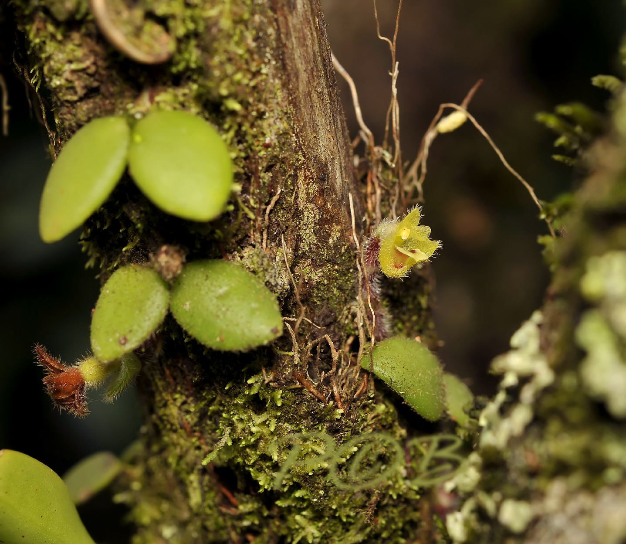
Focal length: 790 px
the curved dry stem seen at (501, 158) to the point at (292, 274) straight line (centimetres) = 2.6
point-to-point distance the point at (419, 238)–the thin aerial root seen at (373, 318) (centimetres) = 0.9
the point at (620, 332) depth from viewpoint (centimetres) = 5.3
sensor-to-curved dry stem seen at (501, 158) distance (centimetres) = 8.1
viewer distance to the round green leaf seen at (83, 176) (centimetres) = 6.2
range to the thin aerial root seen at (373, 318) (centimetres) = 7.7
the pair of green leaves seen at (152, 163) z distance from camera (centimetres) = 6.1
